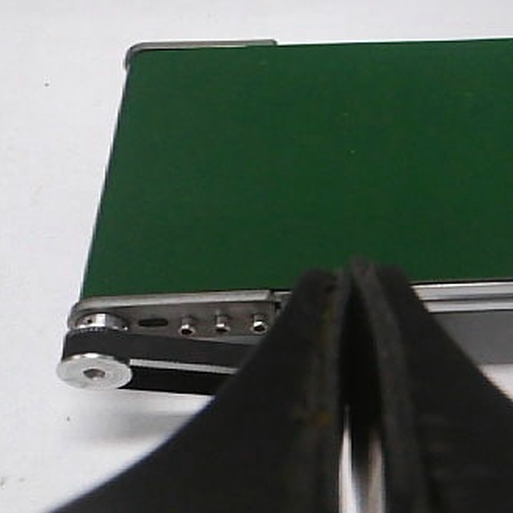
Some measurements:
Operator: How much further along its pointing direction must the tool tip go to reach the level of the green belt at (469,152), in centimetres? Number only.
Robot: 24.0
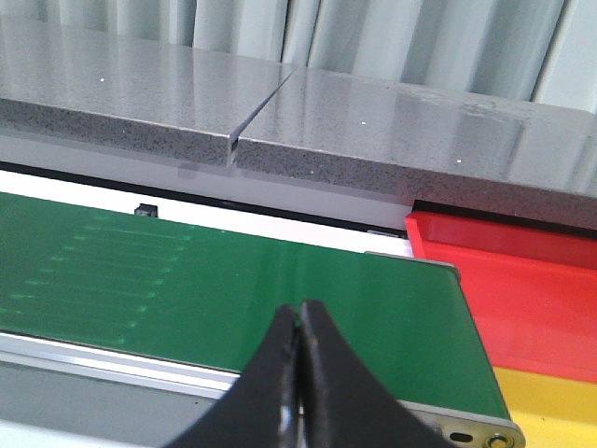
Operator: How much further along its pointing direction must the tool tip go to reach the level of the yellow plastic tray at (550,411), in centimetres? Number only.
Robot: 15.4
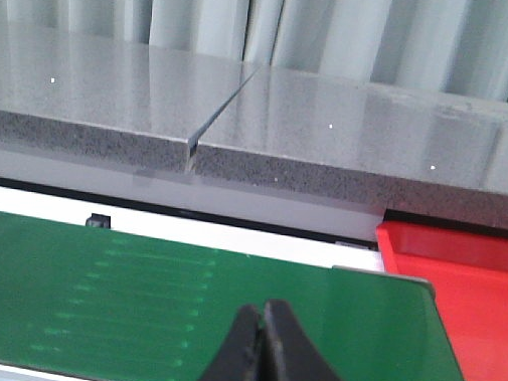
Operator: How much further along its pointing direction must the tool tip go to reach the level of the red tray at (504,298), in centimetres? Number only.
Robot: 32.8
